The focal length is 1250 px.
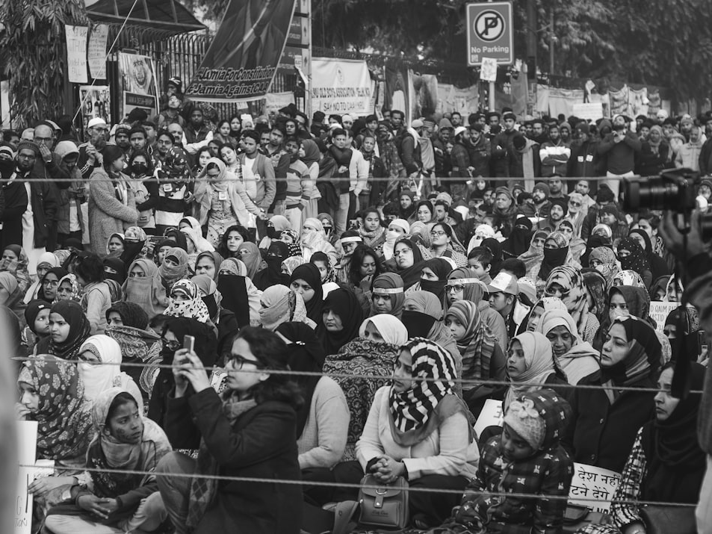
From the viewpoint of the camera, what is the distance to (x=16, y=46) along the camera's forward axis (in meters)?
13.5

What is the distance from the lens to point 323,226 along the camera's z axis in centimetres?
1230

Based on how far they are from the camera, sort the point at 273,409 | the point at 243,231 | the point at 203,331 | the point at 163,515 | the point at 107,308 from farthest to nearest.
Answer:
the point at 243,231 → the point at 107,308 → the point at 203,331 → the point at 163,515 → the point at 273,409

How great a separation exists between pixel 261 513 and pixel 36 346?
302 cm

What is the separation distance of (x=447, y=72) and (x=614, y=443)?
20028 millimetres

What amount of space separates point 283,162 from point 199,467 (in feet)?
31.2

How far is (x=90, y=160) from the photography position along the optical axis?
11.8 meters

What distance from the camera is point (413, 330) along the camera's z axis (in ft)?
23.9

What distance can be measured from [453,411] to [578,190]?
8862 mm

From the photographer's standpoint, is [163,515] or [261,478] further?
[163,515]

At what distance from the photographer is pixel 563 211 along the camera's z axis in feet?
42.0

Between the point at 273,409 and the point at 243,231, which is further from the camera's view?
the point at 243,231

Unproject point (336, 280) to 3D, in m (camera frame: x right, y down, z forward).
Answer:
(-0.15, 0.10, 9.42)

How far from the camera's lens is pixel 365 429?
5383mm

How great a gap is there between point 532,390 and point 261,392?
129 cm

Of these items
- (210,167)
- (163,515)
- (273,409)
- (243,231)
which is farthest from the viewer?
(210,167)

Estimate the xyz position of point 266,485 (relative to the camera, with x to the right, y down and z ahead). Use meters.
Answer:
(-0.31, 0.75, 4.29)

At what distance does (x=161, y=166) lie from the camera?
1239 cm

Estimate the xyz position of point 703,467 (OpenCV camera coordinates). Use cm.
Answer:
(122, 70, 438)

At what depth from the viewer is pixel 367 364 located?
590cm

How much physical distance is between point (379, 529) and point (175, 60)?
45.5ft

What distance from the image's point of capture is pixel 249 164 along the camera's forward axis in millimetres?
13319

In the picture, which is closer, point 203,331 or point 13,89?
point 203,331
